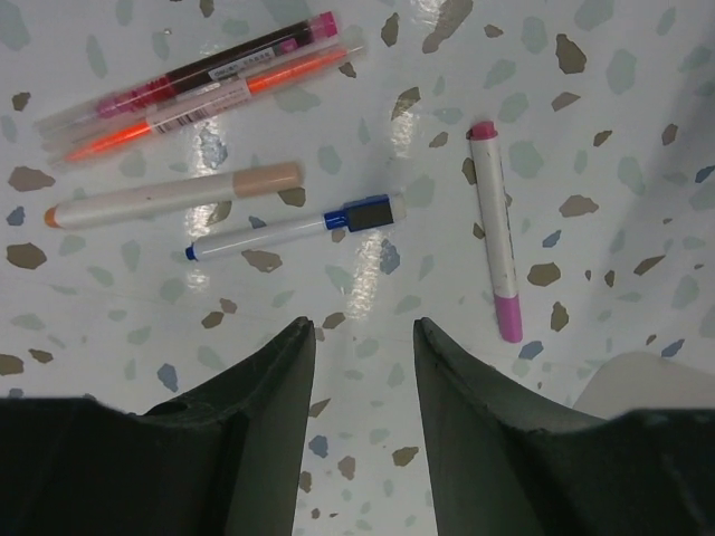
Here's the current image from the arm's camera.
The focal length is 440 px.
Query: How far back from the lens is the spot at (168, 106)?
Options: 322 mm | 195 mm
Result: 195 mm
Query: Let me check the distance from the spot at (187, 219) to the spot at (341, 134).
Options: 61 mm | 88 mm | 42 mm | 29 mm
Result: 88 mm
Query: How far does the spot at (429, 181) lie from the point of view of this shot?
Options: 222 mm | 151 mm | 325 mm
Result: 222 mm
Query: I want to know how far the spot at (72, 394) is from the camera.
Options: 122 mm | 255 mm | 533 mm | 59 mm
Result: 255 mm
